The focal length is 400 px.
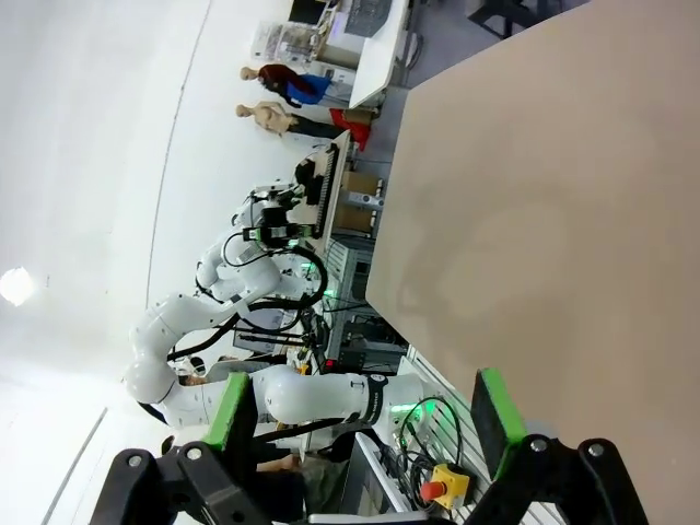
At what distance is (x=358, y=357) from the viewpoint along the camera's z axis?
2.070 meters

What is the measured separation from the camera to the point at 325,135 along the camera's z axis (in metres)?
5.072

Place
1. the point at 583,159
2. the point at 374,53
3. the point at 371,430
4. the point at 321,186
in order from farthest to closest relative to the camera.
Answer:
the point at 321,186
the point at 374,53
the point at 371,430
the point at 583,159

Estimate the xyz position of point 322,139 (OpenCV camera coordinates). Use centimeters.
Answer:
(-38.4, -171.2, 510.5)

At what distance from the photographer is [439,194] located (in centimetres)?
76.5

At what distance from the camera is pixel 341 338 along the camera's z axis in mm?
2010

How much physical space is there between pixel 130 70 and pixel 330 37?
286.1 cm

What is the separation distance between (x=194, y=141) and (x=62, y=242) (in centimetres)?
231.9

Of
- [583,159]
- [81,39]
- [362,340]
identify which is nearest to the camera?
[583,159]

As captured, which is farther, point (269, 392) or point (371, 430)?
point (371, 430)

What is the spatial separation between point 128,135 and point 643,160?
549.6 centimetres

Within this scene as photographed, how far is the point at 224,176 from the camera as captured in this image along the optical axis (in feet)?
16.031

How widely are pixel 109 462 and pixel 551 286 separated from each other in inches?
144.20

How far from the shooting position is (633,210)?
0.323m

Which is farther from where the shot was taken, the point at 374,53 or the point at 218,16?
the point at 218,16

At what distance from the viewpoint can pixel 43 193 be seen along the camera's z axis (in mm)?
4221

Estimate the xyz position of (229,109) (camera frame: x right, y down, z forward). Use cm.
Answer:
(-159.8, -206.9, 475.8)

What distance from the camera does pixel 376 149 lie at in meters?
4.621

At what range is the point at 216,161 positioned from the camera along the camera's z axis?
4.819 meters

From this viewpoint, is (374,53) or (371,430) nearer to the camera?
(371,430)

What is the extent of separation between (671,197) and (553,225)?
17.1 centimetres

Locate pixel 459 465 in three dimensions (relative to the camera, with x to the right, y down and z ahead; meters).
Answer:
(0.232, 0.420, 0.747)

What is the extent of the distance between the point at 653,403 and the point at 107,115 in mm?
5793
